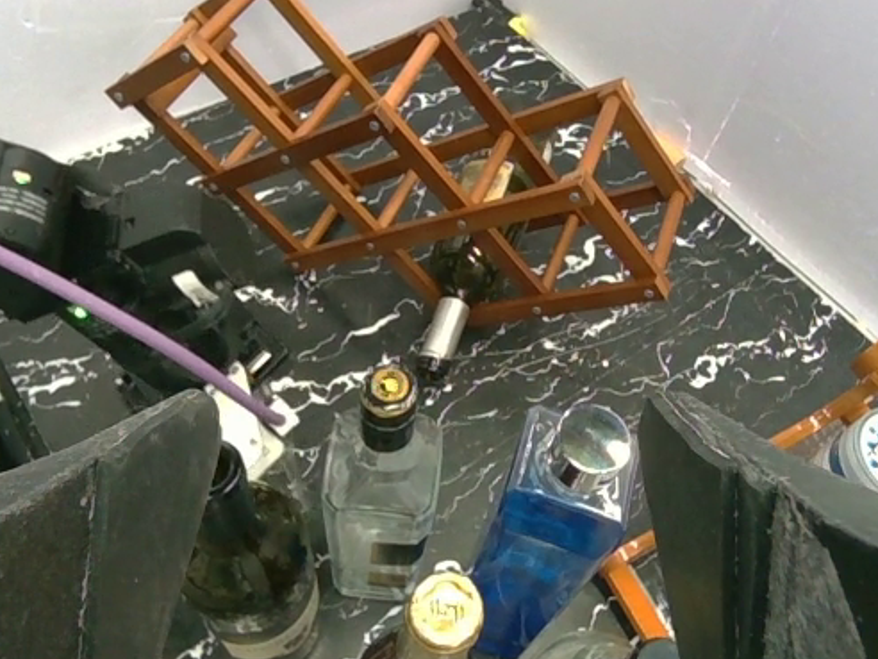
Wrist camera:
How about the gold cap at (445, 609), does it exceed 5cm across? Reply YES or NO.
NO
Could you estimate how far the gold cap at (445, 609) is from the camera (cm)? Round it. Just the number.
28
which is deeper the wine rack at (309, 138) or the dark wine bottle at (250, 574)
wine rack
